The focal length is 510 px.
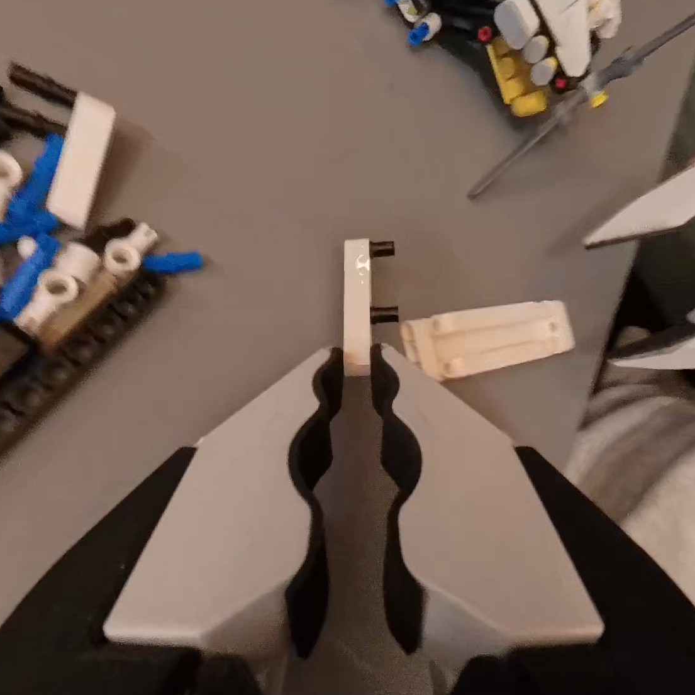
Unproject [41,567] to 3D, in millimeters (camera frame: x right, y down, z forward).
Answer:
(-70, 51, 113)

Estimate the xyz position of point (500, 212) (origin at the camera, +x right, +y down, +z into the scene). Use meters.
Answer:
(0.068, -0.057, 0.229)

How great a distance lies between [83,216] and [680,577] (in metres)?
0.242

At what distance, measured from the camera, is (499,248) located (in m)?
0.223

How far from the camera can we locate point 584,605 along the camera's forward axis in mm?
63

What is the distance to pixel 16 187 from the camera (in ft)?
0.416

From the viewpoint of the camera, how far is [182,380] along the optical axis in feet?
0.459

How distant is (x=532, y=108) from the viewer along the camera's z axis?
21.9 centimetres

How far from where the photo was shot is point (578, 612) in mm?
62

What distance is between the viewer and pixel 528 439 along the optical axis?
0.675ft

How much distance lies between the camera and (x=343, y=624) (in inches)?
5.71

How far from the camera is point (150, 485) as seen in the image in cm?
8.6

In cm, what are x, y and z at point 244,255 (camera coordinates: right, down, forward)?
(-3.1, -2.6, 15.9)
